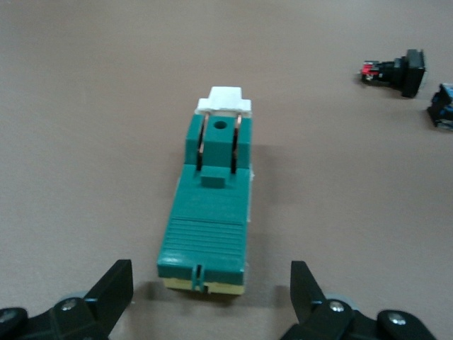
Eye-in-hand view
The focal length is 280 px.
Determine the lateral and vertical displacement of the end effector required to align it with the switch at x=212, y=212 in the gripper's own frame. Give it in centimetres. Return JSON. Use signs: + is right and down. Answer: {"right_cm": 0.2, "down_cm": -4.2}
